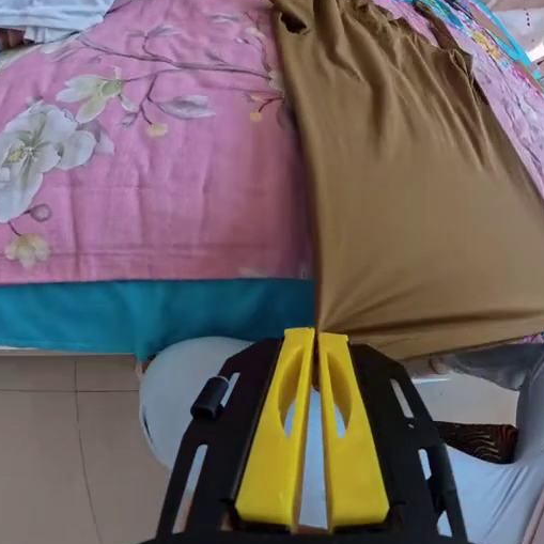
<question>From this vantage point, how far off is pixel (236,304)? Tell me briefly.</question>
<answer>Estimated at 288 mm.</answer>
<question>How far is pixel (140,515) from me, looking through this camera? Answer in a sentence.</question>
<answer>It's roughly 602 mm from the lens.</answer>
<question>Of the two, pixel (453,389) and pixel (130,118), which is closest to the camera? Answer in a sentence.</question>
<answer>Pixel (130,118) is the nearer one.</answer>
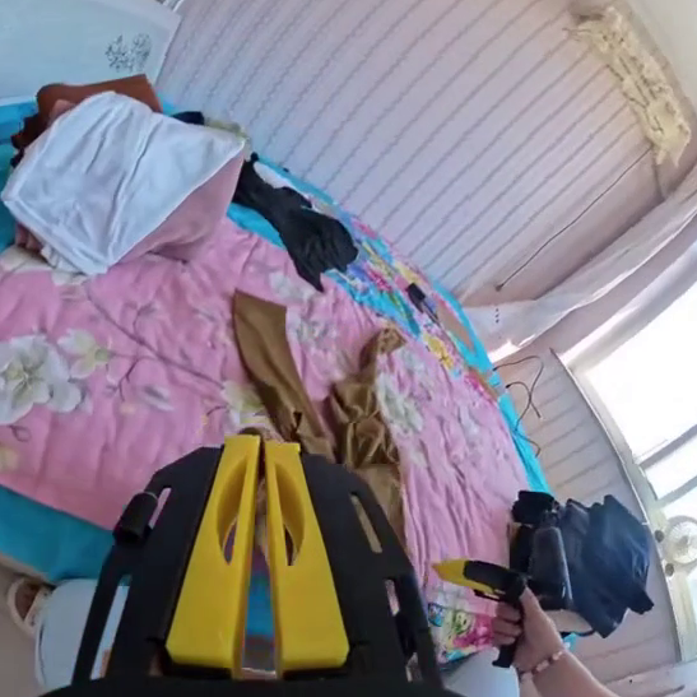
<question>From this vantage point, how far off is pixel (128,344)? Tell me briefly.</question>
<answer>Estimated at 429 mm.</answer>
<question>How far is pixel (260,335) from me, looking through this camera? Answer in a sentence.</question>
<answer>It's roughly 644 mm from the lens.</answer>
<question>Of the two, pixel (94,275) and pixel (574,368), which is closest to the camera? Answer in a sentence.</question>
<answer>Pixel (94,275) is the nearer one.</answer>
